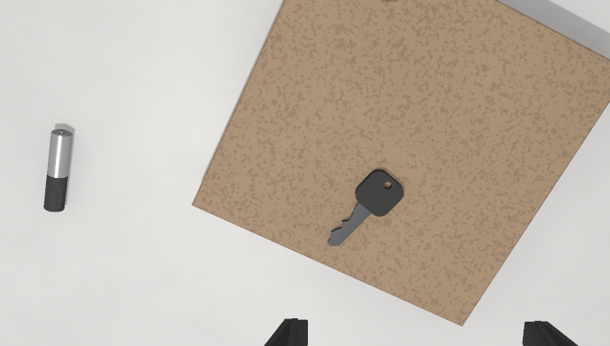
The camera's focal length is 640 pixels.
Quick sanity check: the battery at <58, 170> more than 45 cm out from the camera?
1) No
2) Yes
1

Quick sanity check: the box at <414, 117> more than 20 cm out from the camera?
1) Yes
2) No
1

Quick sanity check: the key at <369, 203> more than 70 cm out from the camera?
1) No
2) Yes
1

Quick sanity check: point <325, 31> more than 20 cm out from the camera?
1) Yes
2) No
1

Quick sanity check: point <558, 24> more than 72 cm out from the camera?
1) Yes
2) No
2

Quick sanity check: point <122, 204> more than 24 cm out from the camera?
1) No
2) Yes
2

